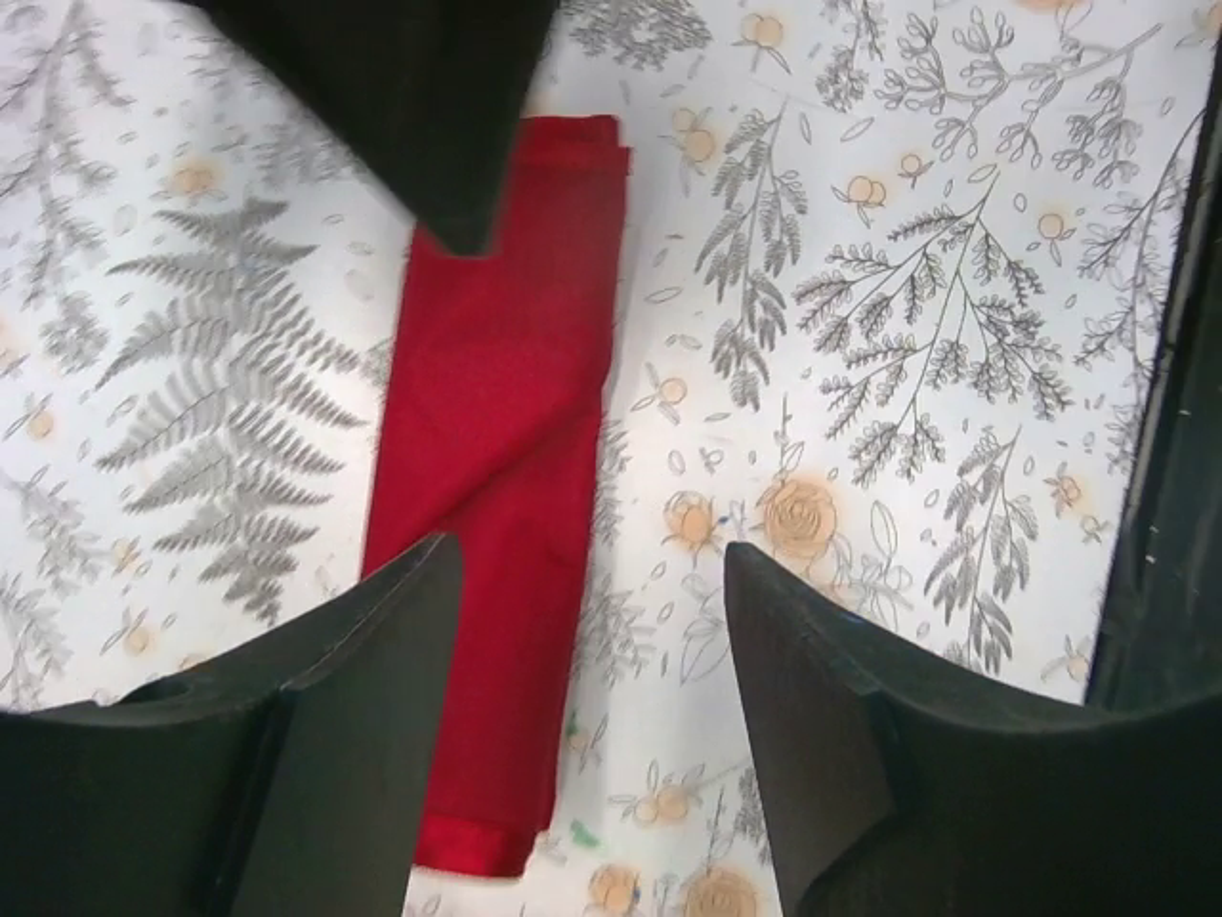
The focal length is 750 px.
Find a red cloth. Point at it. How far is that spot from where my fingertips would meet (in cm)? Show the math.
Where the fingertips would meet: at (589, 556), depth ~ 14.9 cm
Red cloth: at (503, 352), depth ~ 24.5 cm
Ahead = object depth - fingertip depth = 24.5 - 14.9 = 9.6 cm
Right of the fingertips ~ -2.9 cm
Down from the fingertips ~ -5.5 cm
Straight-line distance = sqrt(ahead**2 + right**2 + down**2) = sqrt(9.6**2 + (-2.9)**2 + (-5.5)**2) = 11.4 cm
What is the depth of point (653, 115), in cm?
27.0
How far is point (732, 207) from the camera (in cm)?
27.0
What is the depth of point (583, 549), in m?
0.26
